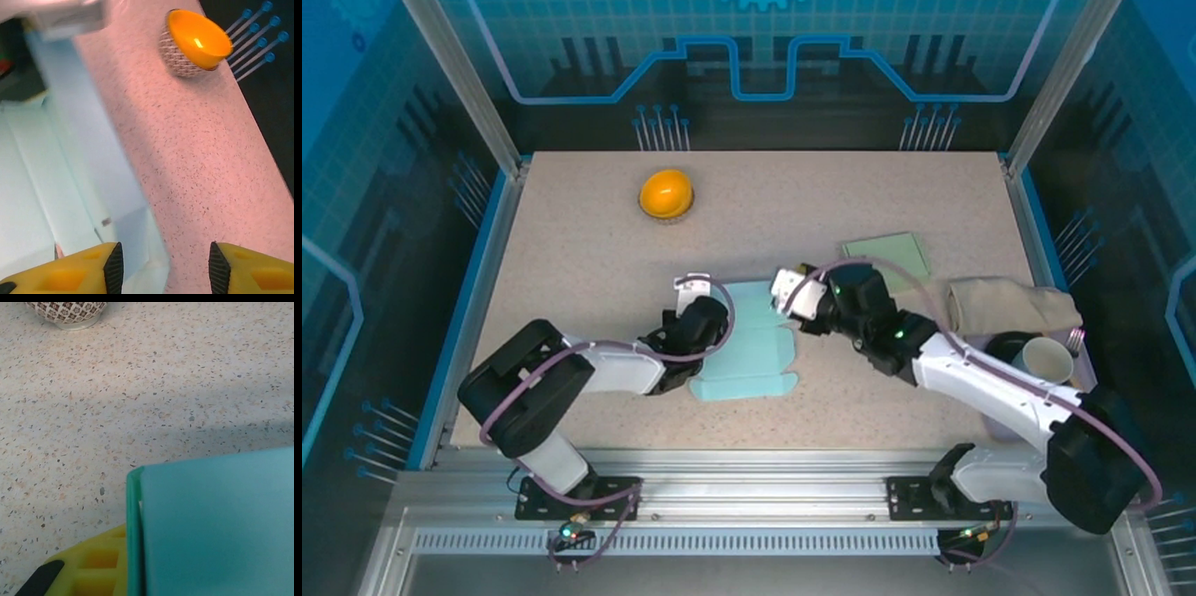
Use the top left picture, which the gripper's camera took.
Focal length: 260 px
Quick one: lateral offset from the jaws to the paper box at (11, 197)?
Left: 0.139 metres.
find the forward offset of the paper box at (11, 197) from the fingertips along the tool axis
About 0.123 metres.
